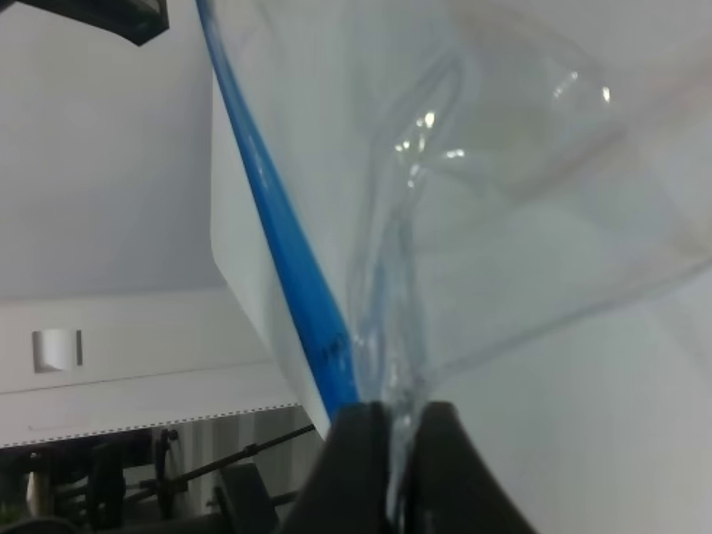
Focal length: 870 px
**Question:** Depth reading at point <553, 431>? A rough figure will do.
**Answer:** 343 millimeters

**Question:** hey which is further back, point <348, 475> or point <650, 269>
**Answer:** point <650, 269>

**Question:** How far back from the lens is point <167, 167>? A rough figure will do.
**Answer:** 892 millimeters

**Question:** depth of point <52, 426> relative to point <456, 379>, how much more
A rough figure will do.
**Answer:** 1253 millimeters

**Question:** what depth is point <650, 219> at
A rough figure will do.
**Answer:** 290 millimeters

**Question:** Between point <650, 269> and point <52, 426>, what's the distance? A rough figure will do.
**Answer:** 1561 millimeters

